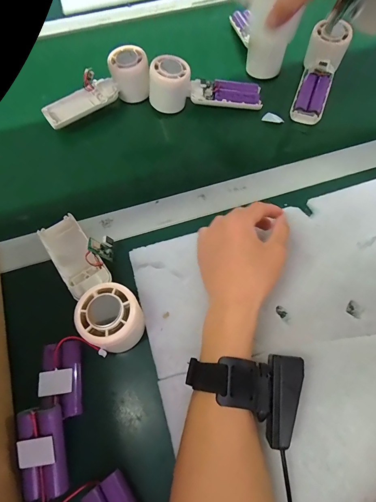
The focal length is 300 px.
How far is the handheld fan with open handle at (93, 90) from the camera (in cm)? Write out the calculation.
Edge pixels: (41, 108), (148, 72)
Actual size ≈ 16.8 cm
Size in pixels = sqrt((148 - 41)^2 + (108 - 72)^2) = 113 px
Distance = focal length * actual size / size in pixels = 300 * 16.8 / 113 = 44.6 cm
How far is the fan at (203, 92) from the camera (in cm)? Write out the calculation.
Edge pixels: (149, 84), (258, 84)
Actual size ≈ 15.7 cm
Size in pixels = 258 - 149 = 109 px
Distance = focal length * actual size / size in pixels = 300 * 15.7 / 109 = 43.2 cm
